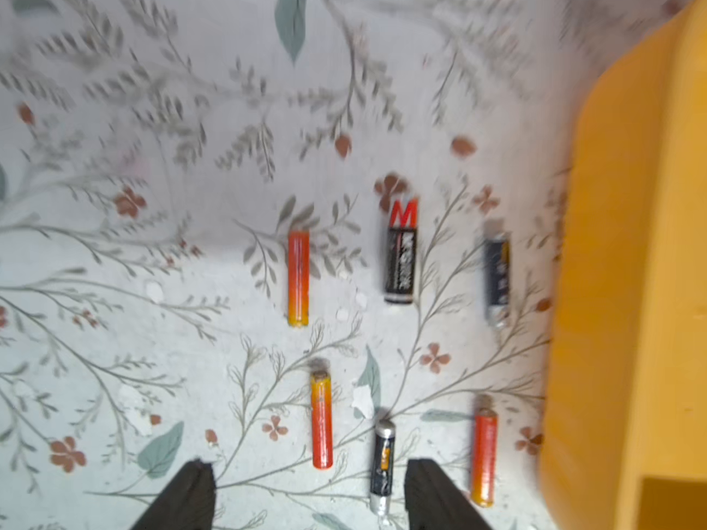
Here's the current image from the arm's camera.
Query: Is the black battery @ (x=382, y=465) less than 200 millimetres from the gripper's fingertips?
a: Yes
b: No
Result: a
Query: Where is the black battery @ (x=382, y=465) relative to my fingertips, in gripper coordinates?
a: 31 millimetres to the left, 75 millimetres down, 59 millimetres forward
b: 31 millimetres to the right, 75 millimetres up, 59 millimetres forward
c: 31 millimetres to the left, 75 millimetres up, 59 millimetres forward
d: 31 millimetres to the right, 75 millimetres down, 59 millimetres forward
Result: d
